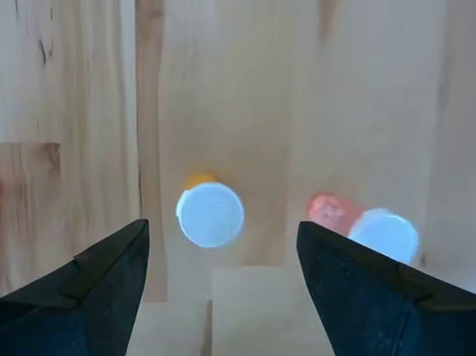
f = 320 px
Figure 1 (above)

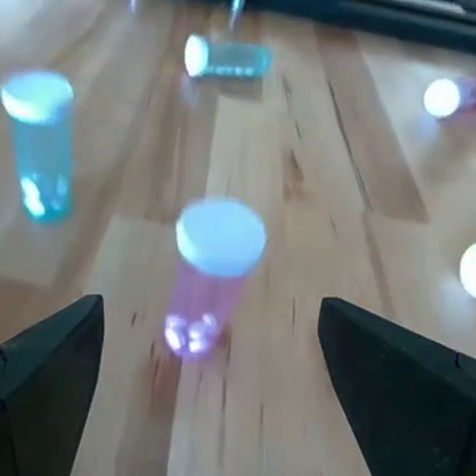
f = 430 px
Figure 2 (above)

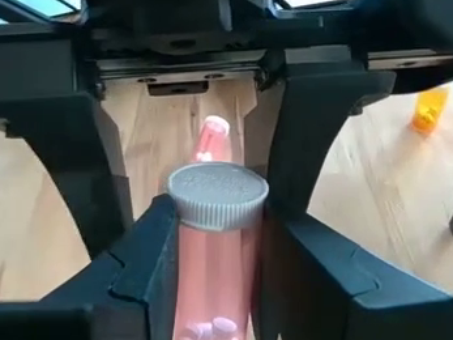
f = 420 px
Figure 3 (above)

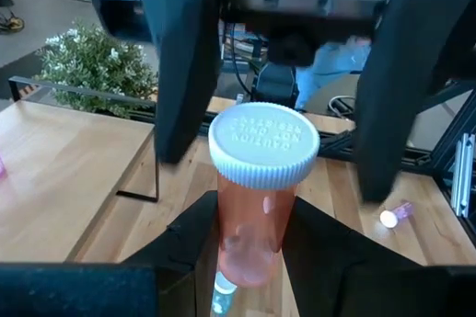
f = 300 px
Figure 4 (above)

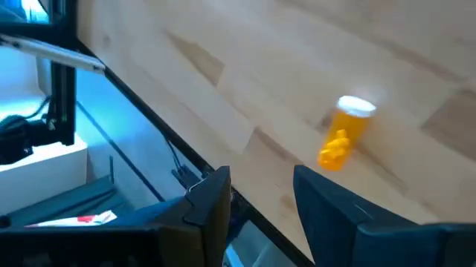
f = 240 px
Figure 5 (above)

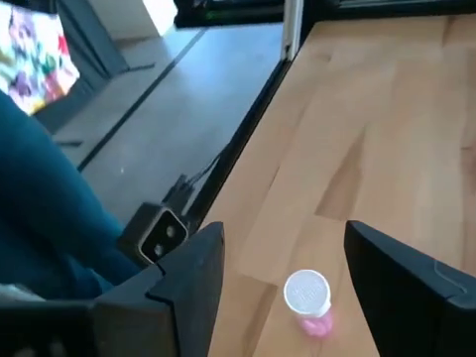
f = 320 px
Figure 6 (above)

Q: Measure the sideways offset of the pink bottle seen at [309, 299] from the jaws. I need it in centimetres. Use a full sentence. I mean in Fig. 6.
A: The arm's lateral step to align the jaws with the pink bottle seen at [309, 299] is 1.7 cm right.
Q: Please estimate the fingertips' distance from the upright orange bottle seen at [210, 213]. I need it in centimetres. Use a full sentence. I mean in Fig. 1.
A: From the end effector fingertips to the upright orange bottle seen at [210, 213] it is 2.6 cm.
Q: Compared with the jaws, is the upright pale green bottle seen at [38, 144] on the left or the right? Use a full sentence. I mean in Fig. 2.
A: Horizontally, the upright pale green bottle seen at [38, 144] is offset from the gripper to the left.
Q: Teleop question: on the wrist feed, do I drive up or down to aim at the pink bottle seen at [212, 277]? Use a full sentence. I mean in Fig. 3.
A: To aim directly at the pink bottle seen at [212, 277], the end effector must shift, in its own camera frame, down.
